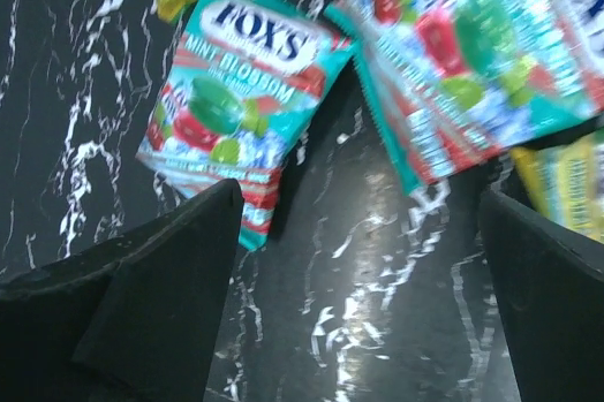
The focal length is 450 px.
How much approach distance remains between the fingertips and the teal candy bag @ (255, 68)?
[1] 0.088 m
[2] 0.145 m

[2] 0.145 m

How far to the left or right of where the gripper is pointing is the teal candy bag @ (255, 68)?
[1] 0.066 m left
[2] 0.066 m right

[1] 0.066 m left

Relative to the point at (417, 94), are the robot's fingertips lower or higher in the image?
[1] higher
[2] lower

[2] lower

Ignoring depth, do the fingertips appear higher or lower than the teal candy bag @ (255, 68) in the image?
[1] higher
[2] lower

[2] lower

